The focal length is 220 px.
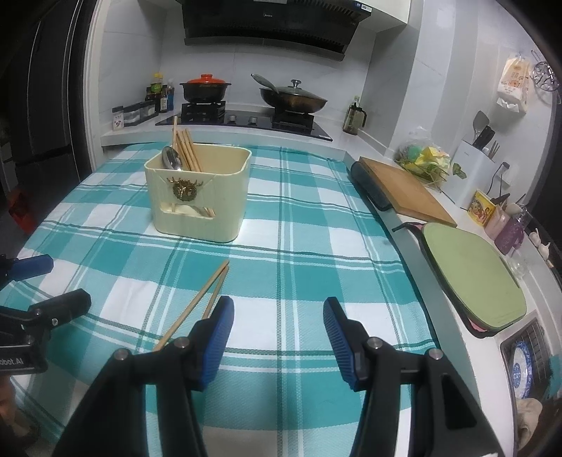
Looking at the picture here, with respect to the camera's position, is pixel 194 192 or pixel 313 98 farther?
pixel 313 98

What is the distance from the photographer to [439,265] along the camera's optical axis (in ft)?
0.93

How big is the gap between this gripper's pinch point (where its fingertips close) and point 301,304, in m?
0.17

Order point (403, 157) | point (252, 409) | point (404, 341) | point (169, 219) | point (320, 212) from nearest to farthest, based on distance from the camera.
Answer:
point (252, 409), point (404, 341), point (169, 219), point (320, 212), point (403, 157)

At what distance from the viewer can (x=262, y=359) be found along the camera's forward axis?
224mm

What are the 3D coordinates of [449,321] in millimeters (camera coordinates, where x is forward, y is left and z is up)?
(231, -258, -117)

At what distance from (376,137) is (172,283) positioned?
1059 millimetres

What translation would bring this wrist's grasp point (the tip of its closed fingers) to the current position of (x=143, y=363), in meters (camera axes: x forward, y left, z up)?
(-0.070, 0.051, -0.008)

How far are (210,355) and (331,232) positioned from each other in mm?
379

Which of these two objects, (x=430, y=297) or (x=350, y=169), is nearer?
(x=430, y=297)

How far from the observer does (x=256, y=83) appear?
992 millimetres

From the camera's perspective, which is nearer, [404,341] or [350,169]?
[404,341]

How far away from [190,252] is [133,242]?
11.4 cm

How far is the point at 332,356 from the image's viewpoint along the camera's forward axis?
236 mm

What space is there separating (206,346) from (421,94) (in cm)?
106.4

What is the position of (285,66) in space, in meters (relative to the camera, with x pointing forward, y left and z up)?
(0.924, -0.047, 1.001)

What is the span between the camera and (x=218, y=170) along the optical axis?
0.39 metres

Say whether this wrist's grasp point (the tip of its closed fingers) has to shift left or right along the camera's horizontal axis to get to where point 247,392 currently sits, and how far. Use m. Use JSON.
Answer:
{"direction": "left", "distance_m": 0.034}

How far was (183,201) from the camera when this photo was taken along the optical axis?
29.8 cm

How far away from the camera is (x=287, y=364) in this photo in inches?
8.80

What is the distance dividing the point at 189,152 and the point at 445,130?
962mm

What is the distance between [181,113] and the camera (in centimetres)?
88.4

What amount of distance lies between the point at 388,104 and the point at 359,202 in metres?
0.65

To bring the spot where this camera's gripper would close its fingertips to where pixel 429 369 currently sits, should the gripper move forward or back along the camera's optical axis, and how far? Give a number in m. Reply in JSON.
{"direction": "back", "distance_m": 0.076}

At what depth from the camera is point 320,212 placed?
1.534 feet

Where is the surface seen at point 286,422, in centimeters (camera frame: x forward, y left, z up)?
(16.9, -1.0, -18.9)

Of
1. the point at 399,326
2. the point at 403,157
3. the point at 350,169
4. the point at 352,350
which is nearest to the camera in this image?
the point at 352,350
